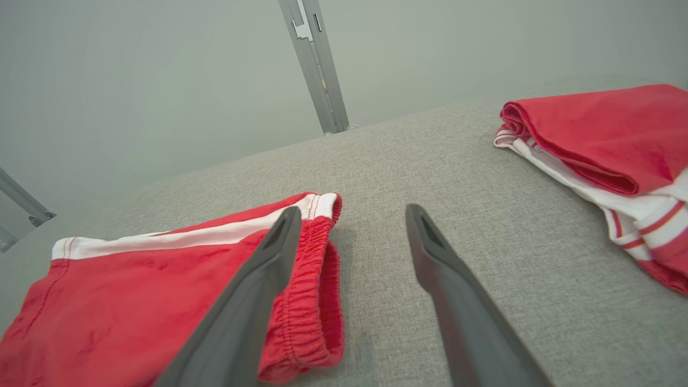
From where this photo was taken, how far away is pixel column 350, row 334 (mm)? 161 millimetres
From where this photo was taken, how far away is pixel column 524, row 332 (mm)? 141 millimetres
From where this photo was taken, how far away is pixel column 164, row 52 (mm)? 569 millimetres
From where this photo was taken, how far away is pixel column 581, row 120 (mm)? 223 millimetres
